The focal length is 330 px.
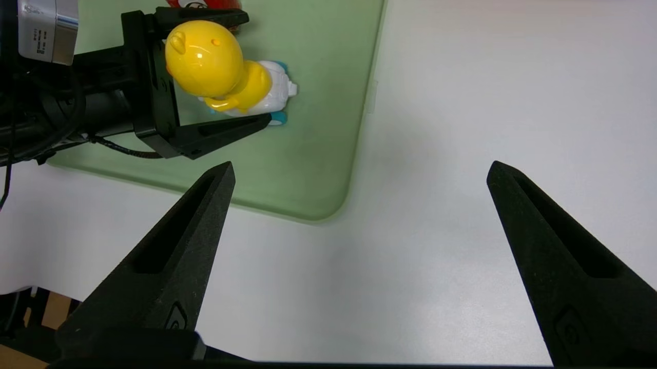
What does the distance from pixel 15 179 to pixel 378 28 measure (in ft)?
1.53

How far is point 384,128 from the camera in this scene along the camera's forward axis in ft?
1.00

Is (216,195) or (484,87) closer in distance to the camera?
(216,195)

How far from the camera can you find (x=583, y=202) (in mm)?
263

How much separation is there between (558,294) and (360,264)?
232mm

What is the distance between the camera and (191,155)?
254mm

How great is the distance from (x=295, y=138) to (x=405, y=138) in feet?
0.34

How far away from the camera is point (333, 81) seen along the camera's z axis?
31.9 cm

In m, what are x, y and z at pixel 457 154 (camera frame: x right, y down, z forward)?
(0.109, -0.028, 0.288)

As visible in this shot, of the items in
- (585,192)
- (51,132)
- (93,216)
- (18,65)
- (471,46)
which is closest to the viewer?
(18,65)

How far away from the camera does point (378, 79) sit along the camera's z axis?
1.019 ft

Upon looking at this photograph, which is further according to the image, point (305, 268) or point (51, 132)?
point (305, 268)

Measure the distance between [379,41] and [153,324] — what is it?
1.004 ft

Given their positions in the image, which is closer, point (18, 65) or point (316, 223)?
point (18, 65)

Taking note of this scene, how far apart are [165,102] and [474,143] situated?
256 mm

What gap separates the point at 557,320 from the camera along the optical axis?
2.92 inches

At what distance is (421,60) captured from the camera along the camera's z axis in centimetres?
30.3

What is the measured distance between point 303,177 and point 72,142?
0.613ft

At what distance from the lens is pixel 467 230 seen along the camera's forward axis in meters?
0.28

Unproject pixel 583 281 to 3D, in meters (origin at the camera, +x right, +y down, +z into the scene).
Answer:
(0.051, 0.019, 0.066)

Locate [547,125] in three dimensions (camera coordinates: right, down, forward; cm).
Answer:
(17.9, -5.0, 27.3)

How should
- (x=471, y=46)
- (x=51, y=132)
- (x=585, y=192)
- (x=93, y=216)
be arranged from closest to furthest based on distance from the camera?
1. (x=51, y=132)
2. (x=585, y=192)
3. (x=471, y=46)
4. (x=93, y=216)

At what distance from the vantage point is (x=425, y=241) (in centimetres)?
28.8
